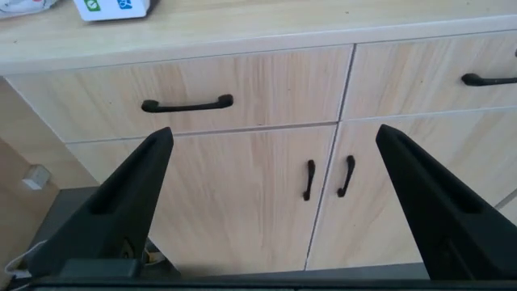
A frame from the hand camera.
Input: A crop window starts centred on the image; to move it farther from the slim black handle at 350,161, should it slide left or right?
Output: Left.
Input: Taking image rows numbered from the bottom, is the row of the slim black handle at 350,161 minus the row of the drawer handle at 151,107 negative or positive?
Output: Negative.
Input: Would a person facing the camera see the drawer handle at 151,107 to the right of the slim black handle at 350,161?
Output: Yes.
